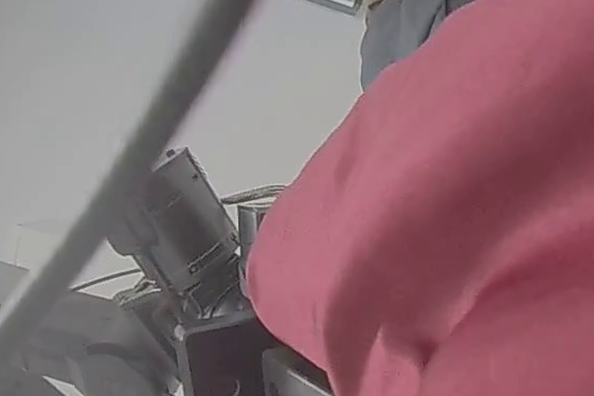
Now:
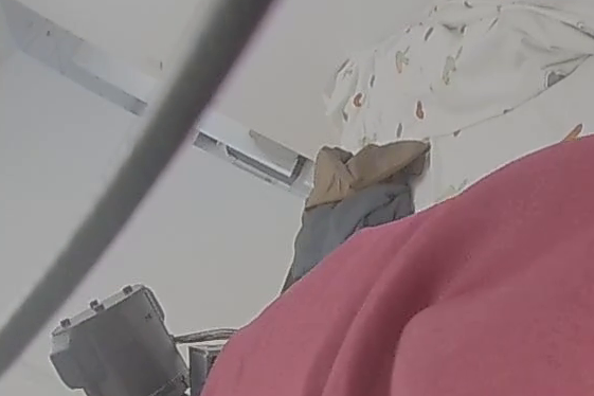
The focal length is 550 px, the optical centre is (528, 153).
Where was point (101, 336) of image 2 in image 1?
moved
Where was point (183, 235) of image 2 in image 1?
[251, 79]
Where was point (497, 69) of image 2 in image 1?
out of view
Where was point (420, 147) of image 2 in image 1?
out of view
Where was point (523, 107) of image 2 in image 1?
out of view
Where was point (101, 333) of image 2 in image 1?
moved
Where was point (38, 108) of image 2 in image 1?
out of view
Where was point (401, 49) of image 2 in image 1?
out of view
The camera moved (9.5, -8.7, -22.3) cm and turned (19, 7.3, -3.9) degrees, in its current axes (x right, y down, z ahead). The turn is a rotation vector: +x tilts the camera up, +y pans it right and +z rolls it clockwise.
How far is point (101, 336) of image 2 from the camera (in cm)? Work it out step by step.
In image 1: it moved, so can't triangulate
Depth by eye ≈ 22.1 cm
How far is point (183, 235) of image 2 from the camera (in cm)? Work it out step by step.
In image 1: (251, 79)
Lens distortion: too large to triangulate
Depth by eye ≈ 320.6 cm
